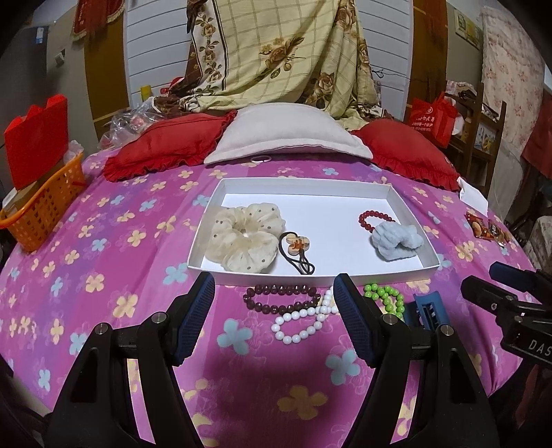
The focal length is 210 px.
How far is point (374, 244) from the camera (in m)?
0.29
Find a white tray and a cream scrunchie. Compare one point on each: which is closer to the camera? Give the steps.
White tray: at (345, 192), depth ≈ 39.2 cm
Cream scrunchie: at (243, 236), depth ≈ 27.1 cm
Comparison: 27.1 < 39.2
Closer to the camera: cream scrunchie
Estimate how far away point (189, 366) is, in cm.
16.8
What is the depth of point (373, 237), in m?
0.29
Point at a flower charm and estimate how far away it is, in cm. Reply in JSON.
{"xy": [296, 249], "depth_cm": 28.1}
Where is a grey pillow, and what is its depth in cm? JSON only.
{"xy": [286, 134], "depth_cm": 48.1}
